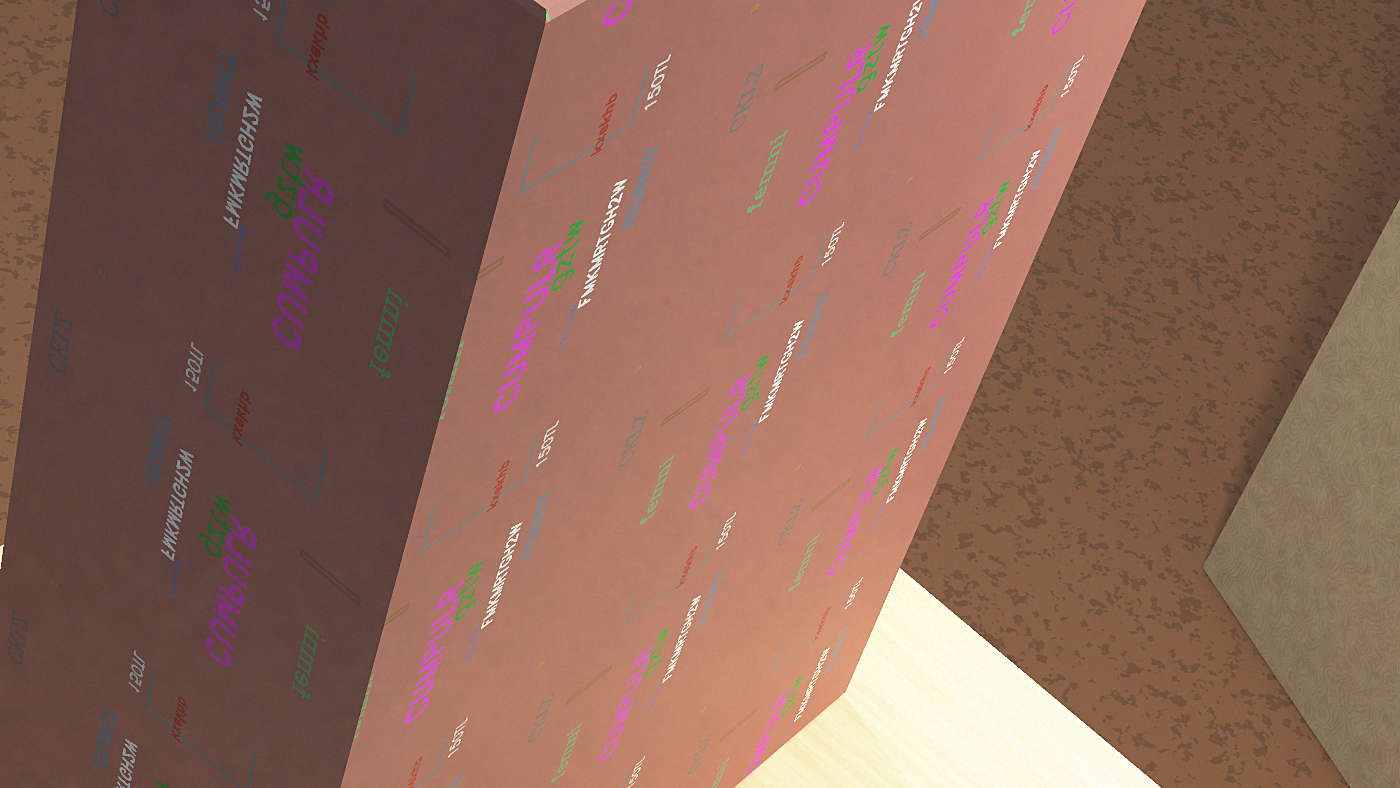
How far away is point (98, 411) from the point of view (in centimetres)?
39.5

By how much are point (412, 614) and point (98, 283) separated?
5.4 centimetres

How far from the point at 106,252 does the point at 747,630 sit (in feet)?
0.502

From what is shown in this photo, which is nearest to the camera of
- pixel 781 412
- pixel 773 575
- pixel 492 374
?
pixel 492 374

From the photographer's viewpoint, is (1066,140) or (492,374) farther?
(1066,140)

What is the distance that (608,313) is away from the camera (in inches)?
14.66

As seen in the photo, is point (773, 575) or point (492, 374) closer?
point (492, 374)

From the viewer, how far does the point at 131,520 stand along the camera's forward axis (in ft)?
1.316

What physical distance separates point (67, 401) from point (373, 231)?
0.233 ft

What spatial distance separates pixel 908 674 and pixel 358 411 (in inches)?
9.35

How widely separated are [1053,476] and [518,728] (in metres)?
2.305

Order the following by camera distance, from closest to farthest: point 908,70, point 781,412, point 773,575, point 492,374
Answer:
point 492,374 → point 908,70 → point 781,412 → point 773,575

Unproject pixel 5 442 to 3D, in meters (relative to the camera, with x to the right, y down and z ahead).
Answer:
(-0.531, 0.037, 2.470)

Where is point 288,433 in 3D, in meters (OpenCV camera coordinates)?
(-0.047, 0.005, 0.371)

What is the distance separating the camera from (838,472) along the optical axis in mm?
485

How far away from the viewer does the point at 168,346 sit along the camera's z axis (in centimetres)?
37.9

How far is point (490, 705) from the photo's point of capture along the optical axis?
0.424 m

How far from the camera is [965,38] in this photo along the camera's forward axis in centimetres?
41.1

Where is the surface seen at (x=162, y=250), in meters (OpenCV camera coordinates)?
(-0.062, -0.016, 0.371)

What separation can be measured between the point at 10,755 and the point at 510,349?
131 millimetres

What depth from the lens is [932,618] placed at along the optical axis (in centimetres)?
59.1

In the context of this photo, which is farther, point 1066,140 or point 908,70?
point 1066,140

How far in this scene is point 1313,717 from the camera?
2581 millimetres
